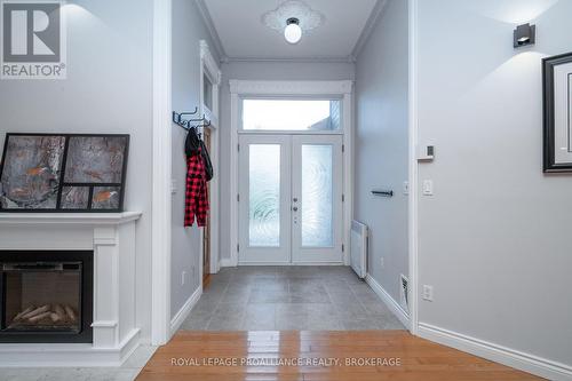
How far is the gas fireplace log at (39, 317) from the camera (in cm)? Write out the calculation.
Opposite edges: (28, 321), (51, 313)
Actual size ~ 16.2 cm
Size in the image = sqrt((51 - 28)**2 + (321 - 313)**2) = 24 px
Focal length ~ 300 px
Depth = focal length * actual size / size in the image = 300 * 16.2 / 24 = 202.5 cm
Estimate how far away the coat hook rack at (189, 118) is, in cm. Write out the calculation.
Opposite edges: (172, 121), (205, 115)
Actual size ~ 29.1 cm
Size in the image = sqrt((205 - 172)**2 + (121 - 115)**2) = 34 px
Depth = focal length * actual size / size in the image = 300 * 29.1 / 34 = 256.8 cm
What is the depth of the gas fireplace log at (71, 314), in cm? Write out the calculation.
Opposite edges: (68, 305), (74, 322)
Actual size ~ 12.5 cm
Size in the image = sqrt((74 - 68)**2 + (322 - 305)**2) = 18 px
Depth = focal length * actual size / size in the image = 300 * 12.5 / 18 = 208.3 cm
